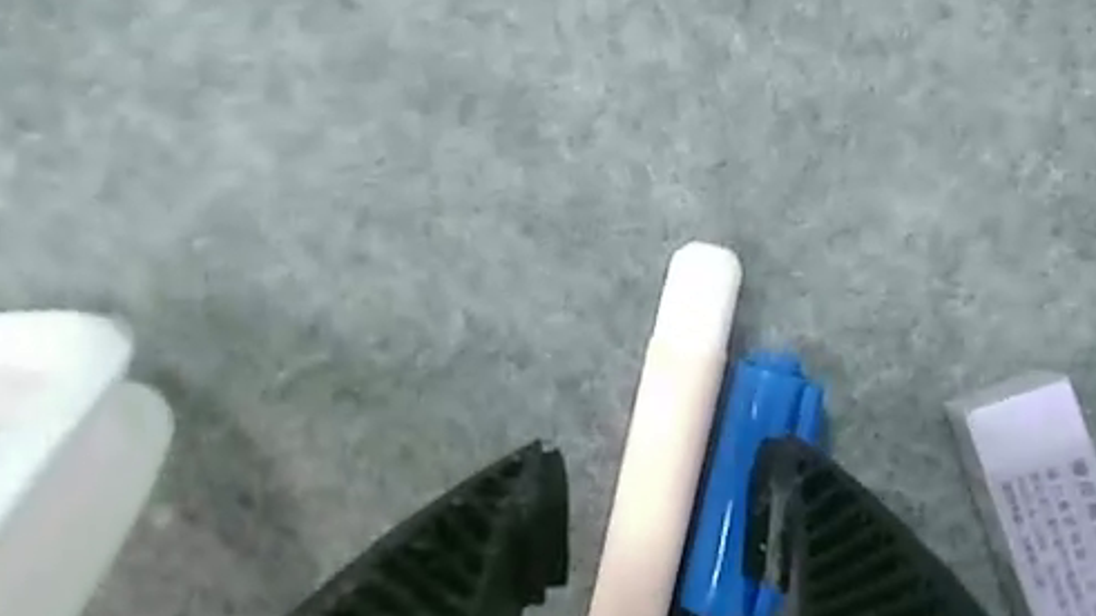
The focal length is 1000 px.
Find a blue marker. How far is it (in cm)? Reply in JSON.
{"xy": [739, 489], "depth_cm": 14.6}
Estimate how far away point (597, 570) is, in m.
0.162
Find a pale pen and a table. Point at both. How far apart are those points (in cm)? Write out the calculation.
Pale pen: pixel (655, 400), depth ≈ 14.8 cm
Table: pixel (1007, 43), depth ≈ 15.0 cm
Offset in the image plane ≈ 7.5 cm
Depth offset = 15.0 - 14.8 = 0.2 cm
Distance = √(offset in the image plane² + depth offset²) = √(7.5² + 0.2²) = 7.5 cm
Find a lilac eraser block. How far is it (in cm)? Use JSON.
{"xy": [1068, 579], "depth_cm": 14.1}
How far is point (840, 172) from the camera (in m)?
0.154
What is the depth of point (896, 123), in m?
0.153
